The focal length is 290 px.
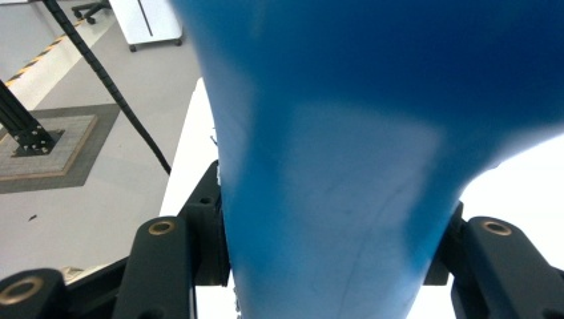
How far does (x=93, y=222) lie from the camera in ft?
1.961

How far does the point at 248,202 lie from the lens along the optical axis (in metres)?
0.061

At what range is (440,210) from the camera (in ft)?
0.191

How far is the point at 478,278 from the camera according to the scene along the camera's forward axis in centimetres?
5.9

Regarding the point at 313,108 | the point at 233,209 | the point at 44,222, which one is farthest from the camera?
the point at 44,222

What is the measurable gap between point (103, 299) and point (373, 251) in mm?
59

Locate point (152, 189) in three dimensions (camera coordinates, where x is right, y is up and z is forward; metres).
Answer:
(-0.293, -0.069, 0.653)

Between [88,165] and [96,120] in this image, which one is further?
[96,120]

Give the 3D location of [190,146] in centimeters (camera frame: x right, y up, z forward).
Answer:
(-11.7, 1.6, 37.4)

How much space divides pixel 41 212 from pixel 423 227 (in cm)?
78.9

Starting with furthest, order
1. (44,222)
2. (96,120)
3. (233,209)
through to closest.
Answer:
1. (96,120)
2. (44,222)
3. (233,209)

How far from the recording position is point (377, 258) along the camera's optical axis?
2.49 inches

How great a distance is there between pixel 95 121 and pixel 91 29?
442 mm

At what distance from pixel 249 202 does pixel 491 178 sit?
35.7 cm

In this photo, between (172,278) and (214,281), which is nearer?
(172,278)

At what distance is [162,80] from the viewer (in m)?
0.936

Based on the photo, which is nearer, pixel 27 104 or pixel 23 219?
pixel 23 219

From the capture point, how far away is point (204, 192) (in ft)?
0.280

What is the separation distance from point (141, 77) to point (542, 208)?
1030 mm

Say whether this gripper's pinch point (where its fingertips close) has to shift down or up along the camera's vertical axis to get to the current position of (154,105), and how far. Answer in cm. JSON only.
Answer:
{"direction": "up", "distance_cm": 16.3}

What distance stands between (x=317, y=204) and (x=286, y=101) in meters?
0.021

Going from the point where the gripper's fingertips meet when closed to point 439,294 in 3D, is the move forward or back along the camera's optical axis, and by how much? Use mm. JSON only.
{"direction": "forward", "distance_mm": 129}

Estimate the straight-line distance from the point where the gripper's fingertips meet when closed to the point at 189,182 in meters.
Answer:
0.255

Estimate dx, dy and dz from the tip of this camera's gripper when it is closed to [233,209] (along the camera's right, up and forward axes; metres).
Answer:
(-0.020, -0.005, -0.046)

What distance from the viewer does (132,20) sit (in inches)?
37.80

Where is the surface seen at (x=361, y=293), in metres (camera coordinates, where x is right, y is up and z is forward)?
(0.020, -0.033, 0.071)

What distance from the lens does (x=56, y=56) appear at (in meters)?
0.847
